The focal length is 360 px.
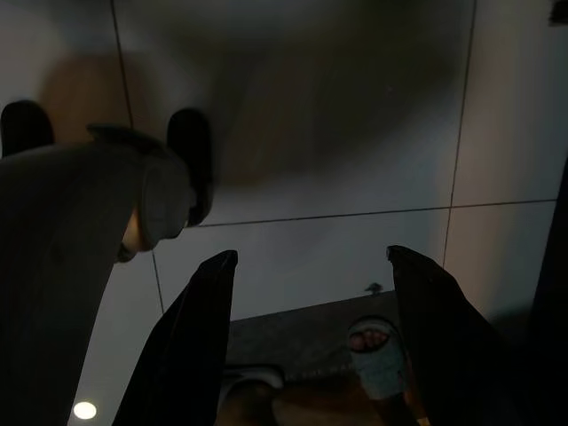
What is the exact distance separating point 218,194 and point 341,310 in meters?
0.343

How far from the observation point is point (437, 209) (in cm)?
68.9

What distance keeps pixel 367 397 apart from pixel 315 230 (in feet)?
1.314

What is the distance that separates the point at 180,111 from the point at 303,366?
1.857ft

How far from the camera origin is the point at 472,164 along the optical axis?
66.9 centimetres

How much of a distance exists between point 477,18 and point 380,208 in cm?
35.3

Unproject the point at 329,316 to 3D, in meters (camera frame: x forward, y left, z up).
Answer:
(0.729, -0.093, -0.225)

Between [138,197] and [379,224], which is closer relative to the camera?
[138,197]

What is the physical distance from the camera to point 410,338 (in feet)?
0.316

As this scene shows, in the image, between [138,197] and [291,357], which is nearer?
[138,197]

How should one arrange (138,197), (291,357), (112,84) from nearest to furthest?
(138,197) < (112,84) < (291,357)

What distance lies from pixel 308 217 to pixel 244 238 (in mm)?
123

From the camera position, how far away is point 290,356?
0.745 metres

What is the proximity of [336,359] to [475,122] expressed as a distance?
545mm

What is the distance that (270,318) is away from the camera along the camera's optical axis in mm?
713

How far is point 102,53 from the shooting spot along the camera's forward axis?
1.759ft

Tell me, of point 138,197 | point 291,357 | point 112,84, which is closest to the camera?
point 138,197

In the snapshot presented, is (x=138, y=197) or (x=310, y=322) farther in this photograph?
(x=310, y=322)

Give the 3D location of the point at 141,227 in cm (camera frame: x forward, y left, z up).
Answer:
(23.8, 9.5, -1.4)

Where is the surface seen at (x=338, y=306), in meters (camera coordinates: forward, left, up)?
(0.726, -0.111, -0.204)

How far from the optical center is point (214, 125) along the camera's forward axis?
58.4 centimetres

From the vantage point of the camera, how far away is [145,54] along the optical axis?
54.2cm

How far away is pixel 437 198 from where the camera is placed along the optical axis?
0.681m
